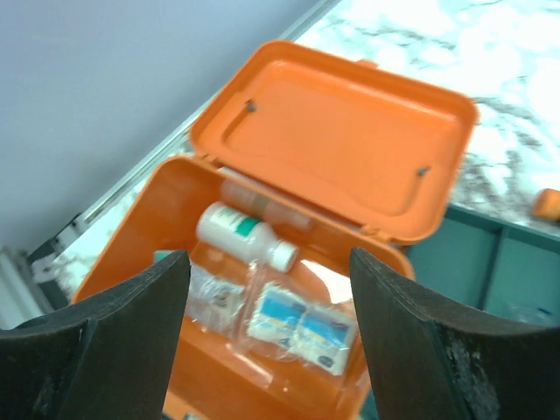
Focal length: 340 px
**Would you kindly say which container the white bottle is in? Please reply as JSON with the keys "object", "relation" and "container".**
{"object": "white bottle", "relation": "in", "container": "open orange box"}

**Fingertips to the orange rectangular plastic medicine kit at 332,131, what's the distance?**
8.0 inches

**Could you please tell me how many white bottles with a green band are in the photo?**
There is one white bottle with a green band.

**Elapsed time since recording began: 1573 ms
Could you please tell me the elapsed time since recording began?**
1573 ms

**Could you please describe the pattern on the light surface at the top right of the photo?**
It has a marble-like pattern of white with grey patches.

